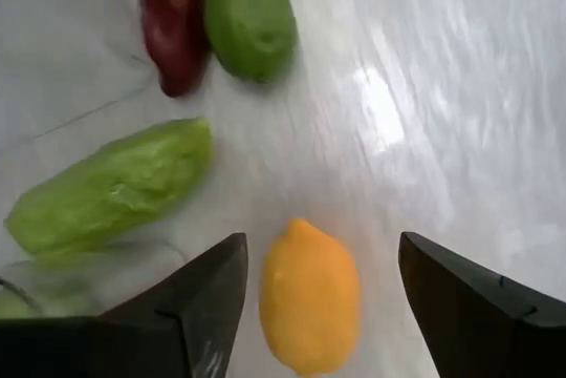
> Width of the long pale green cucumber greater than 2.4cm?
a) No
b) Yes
b
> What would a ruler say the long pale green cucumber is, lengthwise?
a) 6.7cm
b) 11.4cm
b
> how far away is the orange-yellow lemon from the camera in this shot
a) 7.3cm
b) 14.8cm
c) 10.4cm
b
